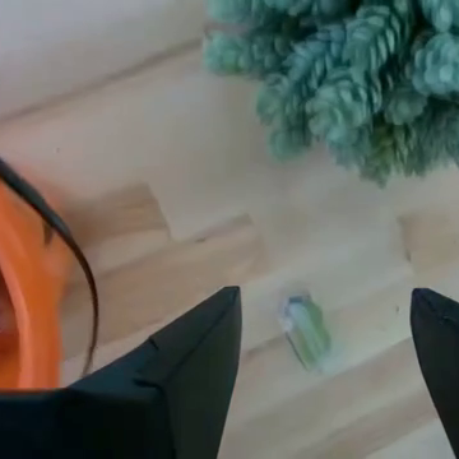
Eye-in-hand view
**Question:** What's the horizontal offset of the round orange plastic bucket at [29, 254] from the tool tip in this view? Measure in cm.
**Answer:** Should be 8.5 centimeters left.

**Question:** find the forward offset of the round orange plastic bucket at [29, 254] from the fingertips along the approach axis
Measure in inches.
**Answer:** 0.5 inches in the pointing direction.

